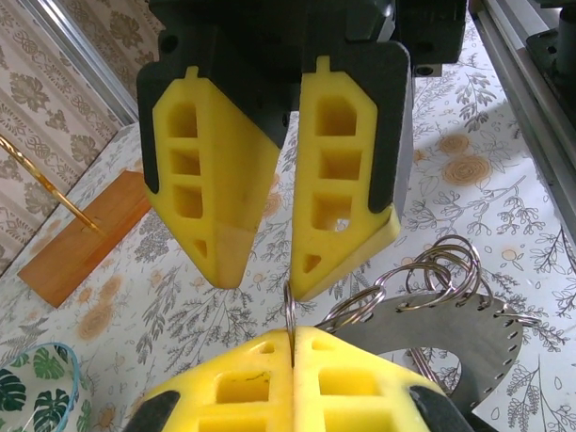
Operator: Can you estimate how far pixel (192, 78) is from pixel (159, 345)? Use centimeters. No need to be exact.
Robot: It's about 29 cm.
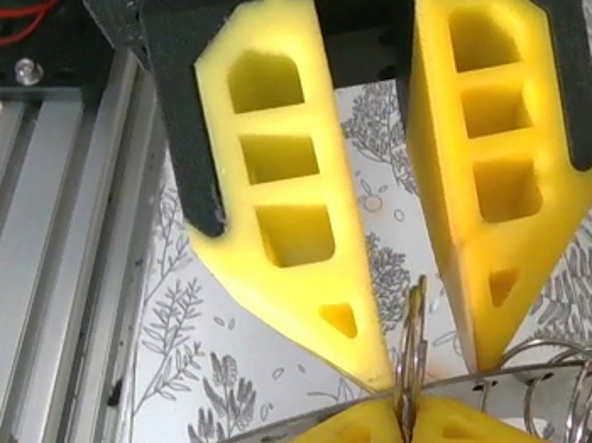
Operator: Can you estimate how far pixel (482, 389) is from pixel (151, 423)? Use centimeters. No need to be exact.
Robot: It's about 19 cm.
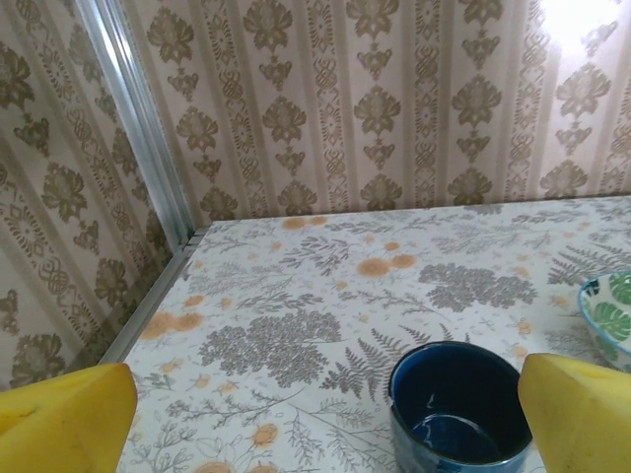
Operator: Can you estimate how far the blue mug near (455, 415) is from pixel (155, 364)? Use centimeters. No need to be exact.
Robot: It's about 31 cm.
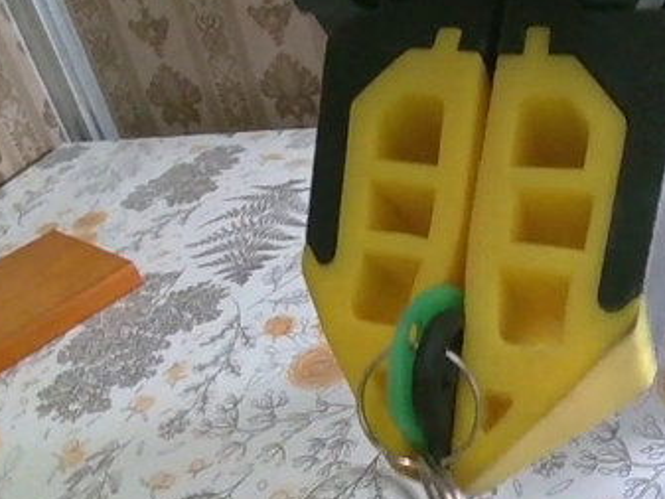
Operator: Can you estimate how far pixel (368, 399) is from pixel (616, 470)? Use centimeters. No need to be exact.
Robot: It's about 25 cm.
